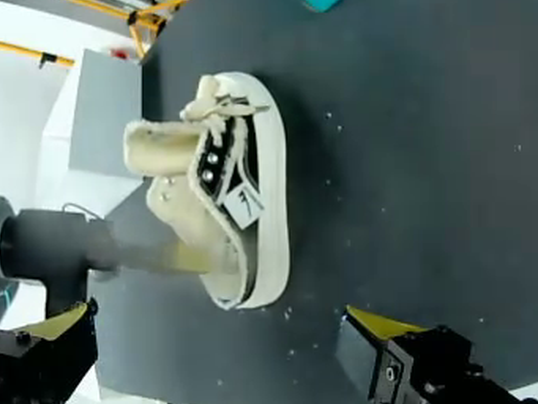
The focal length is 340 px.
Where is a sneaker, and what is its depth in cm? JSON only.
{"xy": [215, 163], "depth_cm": 29.6}
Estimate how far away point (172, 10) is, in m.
2.14
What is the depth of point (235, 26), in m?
0.44
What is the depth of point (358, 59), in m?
0.28
